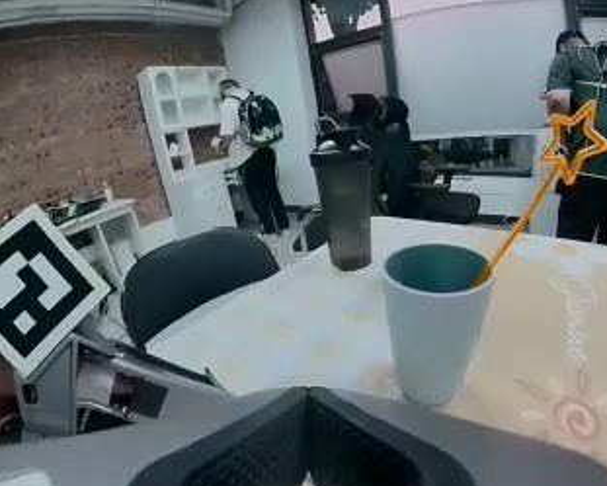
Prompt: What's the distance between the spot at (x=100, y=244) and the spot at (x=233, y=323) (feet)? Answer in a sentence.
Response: Measured point to point, the spot at (x=100, y=244) and the spot at (x=233, y=323) are 7.9 feet apart.

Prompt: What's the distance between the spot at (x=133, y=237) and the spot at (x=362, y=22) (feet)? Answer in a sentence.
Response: Measured point to point, the spot at (x=133, y=237) and the spot at (x=362, y=22) are 10.0 feet apart.

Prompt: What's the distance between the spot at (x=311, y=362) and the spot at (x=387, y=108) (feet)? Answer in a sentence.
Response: Measured point to point, the spot at (x=311, y=362) and the spot at (x=387, y=108) are 5.6 feet apart.

